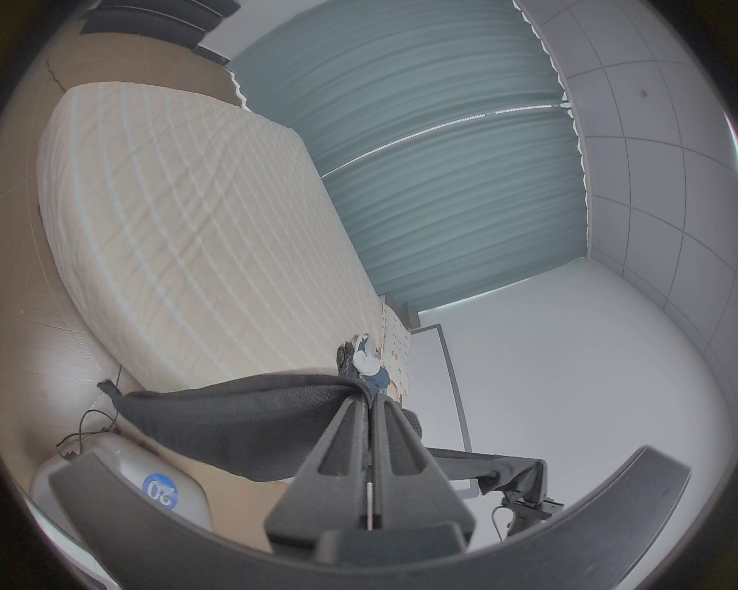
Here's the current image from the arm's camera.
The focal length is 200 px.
(1) Estimate how far from the lens point column 399, row 272 is. Use a full sentence.
Solution: Measured from the camera, point column 399, row 272 is 2.01 m away.
(2) What distance is point column 236, row 370 from the camera at? Use a full sentence.
Solution: The estimated depth of point column 236, row 370 from the camera is 0.39 m.
(3) Tell me which of point column 273, row 285 and point column 382, row 341 is more distant from the lens. Use a full sentence.
Solution: Depth comparison of point column 273, row 285 and point column 382, row 341: the farther is point column 382, row 341.
(4) I'd like the distance from the camera to point column 384, row 345. Answer in a sentence.
Solution: The camera's distance to point column 384, row 345 comes out to 1.38 m.
(5) How far would I have to move to get from point column 307, row 259 to point column 399, row 272 in a straight line? Use a full sentence.
Solution: Point column 307, row 259 and point column 399, row 272 are 1.30 m apart.
